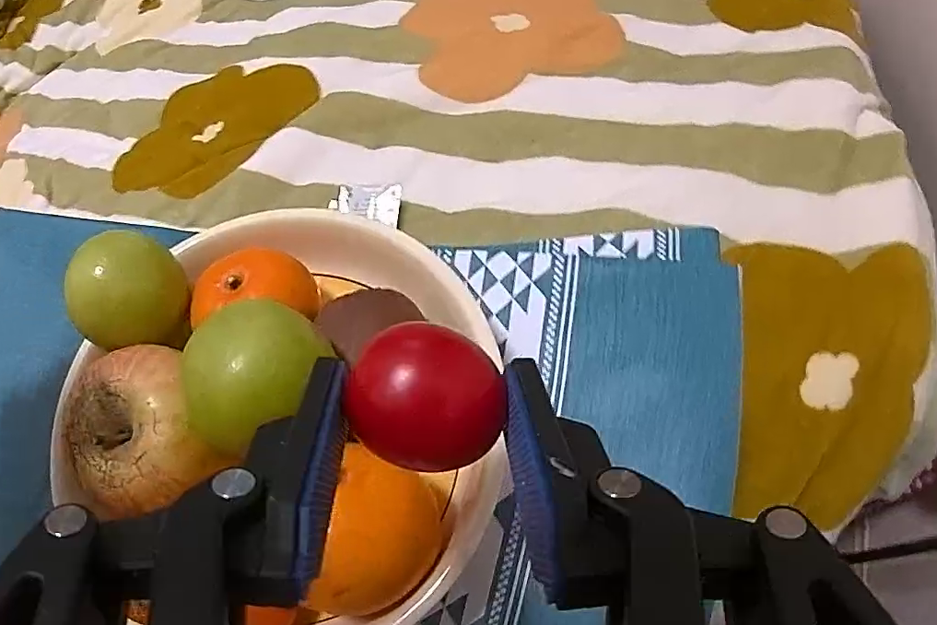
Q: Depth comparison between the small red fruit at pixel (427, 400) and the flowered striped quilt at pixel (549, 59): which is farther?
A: the flowered striped quilt
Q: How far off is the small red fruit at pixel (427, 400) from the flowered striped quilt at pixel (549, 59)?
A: ~0.602 m
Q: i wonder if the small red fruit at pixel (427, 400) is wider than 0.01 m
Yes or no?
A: yes
